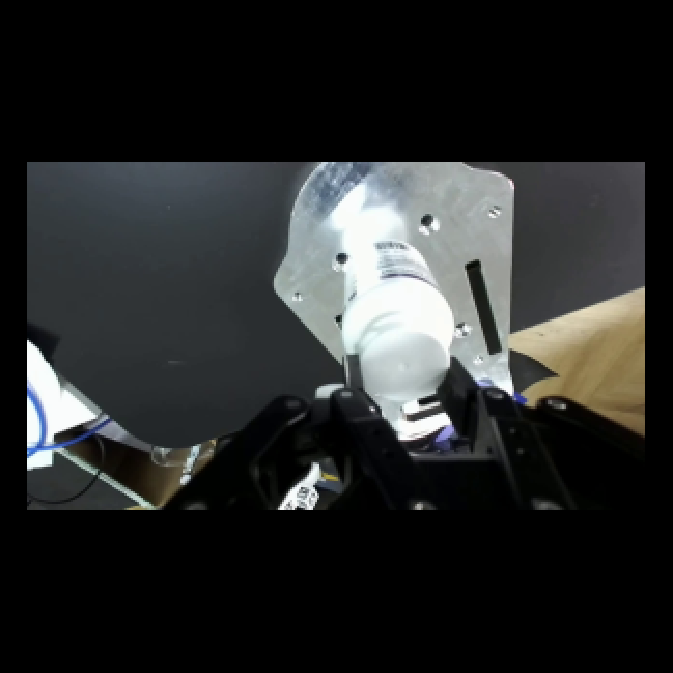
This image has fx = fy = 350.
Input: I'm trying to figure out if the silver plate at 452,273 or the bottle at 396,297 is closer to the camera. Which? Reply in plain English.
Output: Checking the silver plate at 452,273 against the bottle at 396,297, the one with less depth is the bottle.
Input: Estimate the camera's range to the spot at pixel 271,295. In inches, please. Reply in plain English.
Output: The estimated depth of the spot at pixel 271,295 from the camera is 12.2 inches.
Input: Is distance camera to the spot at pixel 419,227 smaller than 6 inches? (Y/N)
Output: N.
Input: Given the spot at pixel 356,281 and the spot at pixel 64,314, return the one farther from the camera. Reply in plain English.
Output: Of the spot at pixel 356,281 and the spot at pixel 64,314, the one with the larger depth is the spot at pixel 64,314.
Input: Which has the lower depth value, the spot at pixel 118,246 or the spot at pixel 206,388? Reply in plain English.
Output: Of the spot at pixel 118,246 and the spot at pixel 206,388, the lower depth value goes to the spot at pixel 118,246.
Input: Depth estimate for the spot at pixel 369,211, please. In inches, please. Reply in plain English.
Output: The distance from the camera to the spot at pixel 369,211 is 10.1 inches.
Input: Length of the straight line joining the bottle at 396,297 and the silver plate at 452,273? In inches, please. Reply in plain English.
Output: The bottle at 396,297 and the silver plate at 452,273 sit about 5.5 inches from each other.
